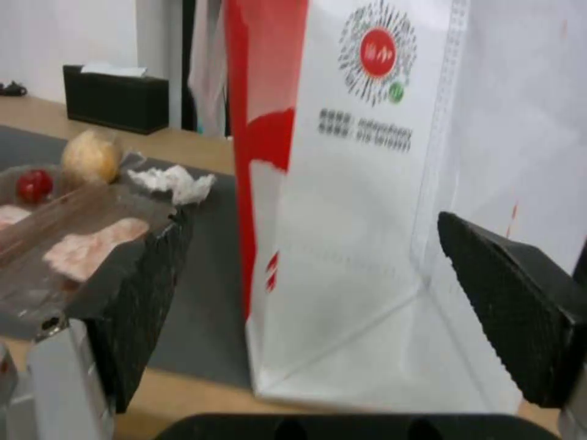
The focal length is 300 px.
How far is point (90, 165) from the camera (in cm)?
44.5
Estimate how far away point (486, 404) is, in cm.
21.7
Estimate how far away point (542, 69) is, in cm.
16.4
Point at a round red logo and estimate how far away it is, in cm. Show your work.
Position in the image: (378, 52)
Edges: (360, 51), (396, 53)
Size in pixels = sqrt((396 - 360)^2 + (53 - 51)^2) = 36 px
Physical size ≈ 2.0 cm
Distance = focal length * physical size / size in pixels = 300 * 2.0 / 36 = 16.7 cm
